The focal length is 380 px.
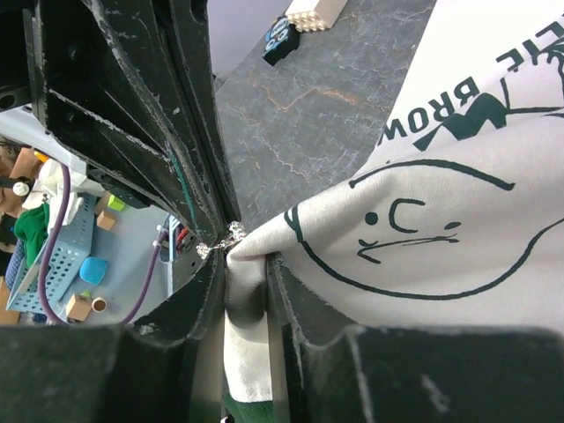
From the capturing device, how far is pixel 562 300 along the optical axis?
145 millimetres

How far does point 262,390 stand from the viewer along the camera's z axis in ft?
0.49

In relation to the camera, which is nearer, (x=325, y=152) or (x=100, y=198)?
(x=325, y=152)

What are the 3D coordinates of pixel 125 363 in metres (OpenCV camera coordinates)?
(-0.015, 0.015, 0.036)

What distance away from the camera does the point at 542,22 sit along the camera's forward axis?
24.6cm

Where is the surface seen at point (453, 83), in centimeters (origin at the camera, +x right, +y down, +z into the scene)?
(11.9, -9.0, 27.6)

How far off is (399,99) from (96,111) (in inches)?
9.63

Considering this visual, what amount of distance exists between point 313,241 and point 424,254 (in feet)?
0.13

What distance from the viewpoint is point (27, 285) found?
68.5 centimetres

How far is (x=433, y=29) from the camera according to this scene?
1.039 ft

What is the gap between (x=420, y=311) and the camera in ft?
0.47

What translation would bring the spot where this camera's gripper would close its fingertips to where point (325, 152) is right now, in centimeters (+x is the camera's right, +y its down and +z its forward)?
(5.3, -7.1, 20.6)

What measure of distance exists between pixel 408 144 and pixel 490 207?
147 mm

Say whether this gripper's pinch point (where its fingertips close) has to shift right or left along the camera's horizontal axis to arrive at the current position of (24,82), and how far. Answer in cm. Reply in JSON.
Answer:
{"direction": "left", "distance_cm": 7.9}

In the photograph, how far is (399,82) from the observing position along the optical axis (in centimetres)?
32.7

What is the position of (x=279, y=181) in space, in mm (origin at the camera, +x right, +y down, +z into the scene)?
(-3, -31, 387)

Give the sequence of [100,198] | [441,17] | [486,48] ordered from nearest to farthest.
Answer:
1. [486,48]
2. [441,17]
3. [100,198]

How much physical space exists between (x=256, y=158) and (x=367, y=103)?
0.484 feet

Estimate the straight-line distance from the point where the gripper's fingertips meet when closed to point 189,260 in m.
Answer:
0.31

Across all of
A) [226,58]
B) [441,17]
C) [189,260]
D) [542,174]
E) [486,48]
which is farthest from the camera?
[226,58]

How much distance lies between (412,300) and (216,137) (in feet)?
0.30

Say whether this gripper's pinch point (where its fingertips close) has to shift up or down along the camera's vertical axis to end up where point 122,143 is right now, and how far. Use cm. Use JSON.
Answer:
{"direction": "up", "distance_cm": 4.4}

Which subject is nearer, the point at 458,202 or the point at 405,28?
the point at 458,202

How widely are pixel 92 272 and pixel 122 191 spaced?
30.5cm

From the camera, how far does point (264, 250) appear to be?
13.1cm

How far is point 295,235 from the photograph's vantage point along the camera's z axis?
12.9 centimetres

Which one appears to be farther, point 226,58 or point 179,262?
point 226,58
